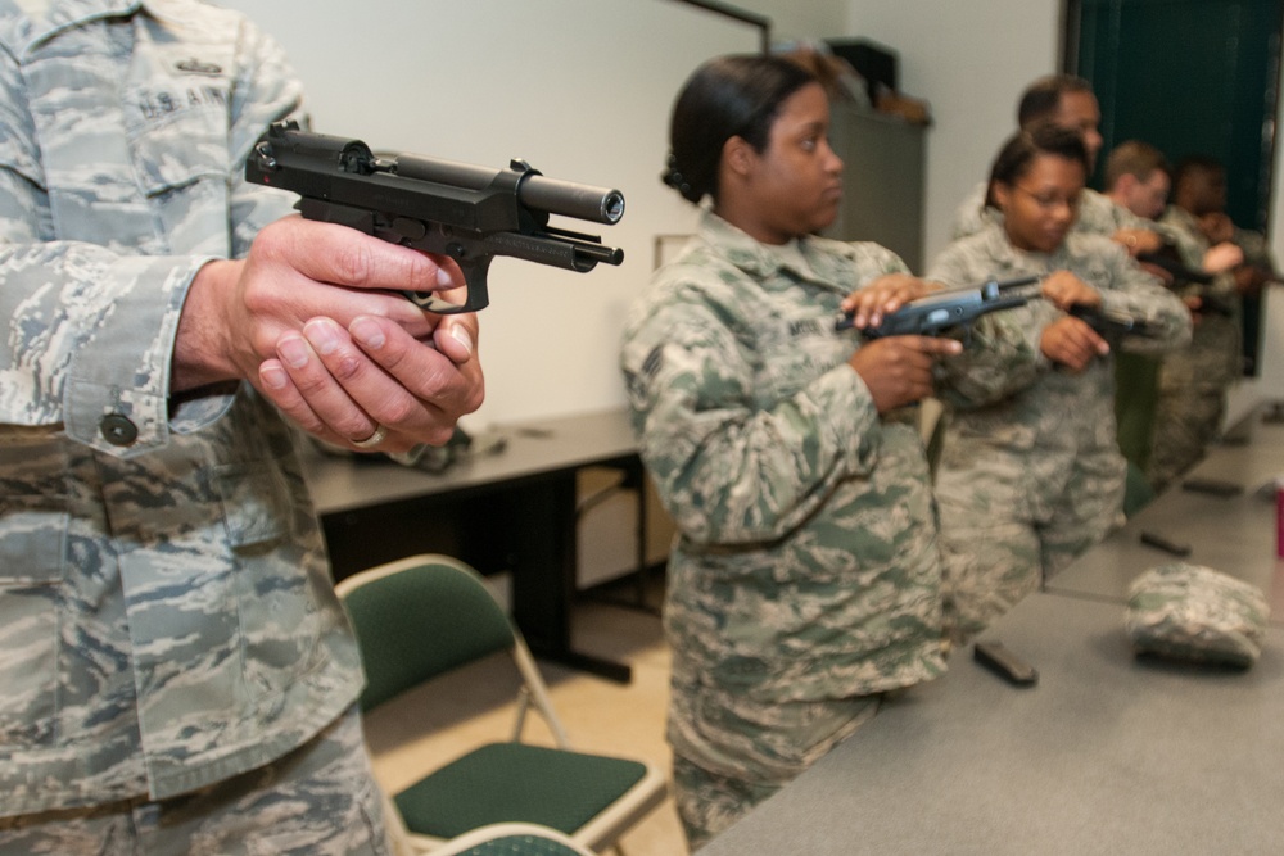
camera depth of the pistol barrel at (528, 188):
66.2 cm
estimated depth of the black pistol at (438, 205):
66.7 cm
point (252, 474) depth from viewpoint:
80.3 cm
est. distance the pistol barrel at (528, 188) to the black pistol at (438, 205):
4.5 cm
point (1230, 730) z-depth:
92.2 cm
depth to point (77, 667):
76.8 cm
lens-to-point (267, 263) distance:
66.1 cm
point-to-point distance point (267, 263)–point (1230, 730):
68.8 cm
